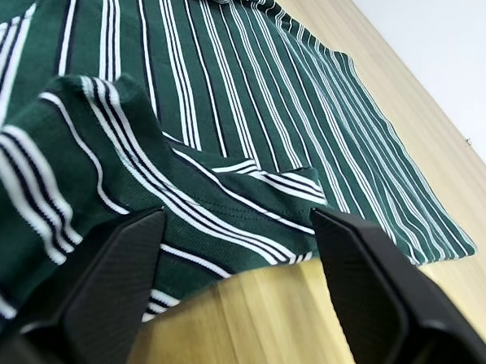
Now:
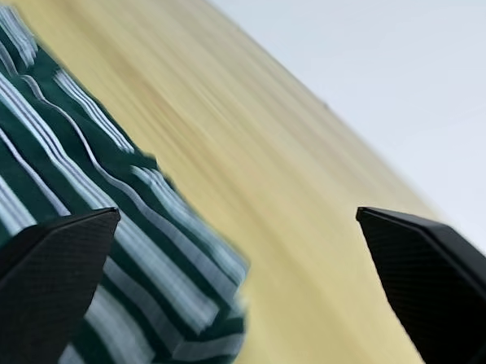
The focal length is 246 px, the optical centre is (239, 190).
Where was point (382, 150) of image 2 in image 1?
out of view
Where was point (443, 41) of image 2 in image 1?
out of view
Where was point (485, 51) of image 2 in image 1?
out of view
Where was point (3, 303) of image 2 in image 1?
on the gripper
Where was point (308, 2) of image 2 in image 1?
out of view
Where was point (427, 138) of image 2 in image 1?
out of view
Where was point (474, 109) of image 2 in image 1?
out of view
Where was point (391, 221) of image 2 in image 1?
on the gripper
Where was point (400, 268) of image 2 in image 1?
on the gripper
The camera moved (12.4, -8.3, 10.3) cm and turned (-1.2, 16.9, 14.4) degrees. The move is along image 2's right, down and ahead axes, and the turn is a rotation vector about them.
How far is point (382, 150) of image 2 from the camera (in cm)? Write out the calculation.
In image 1: out of view, so can't triangulate
Depth by eye ≈ 54.1 cm
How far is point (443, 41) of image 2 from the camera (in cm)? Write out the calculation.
In image 1: out of view, so can't triangulate
Depth by eye ≈ 43.2 cm
